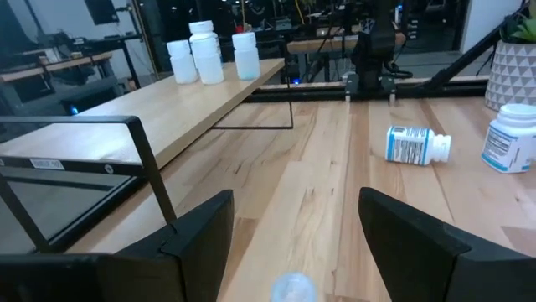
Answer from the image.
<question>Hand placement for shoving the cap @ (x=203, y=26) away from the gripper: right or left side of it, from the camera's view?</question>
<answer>right</answer>
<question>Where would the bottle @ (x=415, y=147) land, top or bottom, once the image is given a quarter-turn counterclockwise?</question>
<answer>top</answer>
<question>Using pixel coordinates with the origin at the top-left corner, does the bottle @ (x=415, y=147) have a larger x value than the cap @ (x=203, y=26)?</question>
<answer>yes</answer>
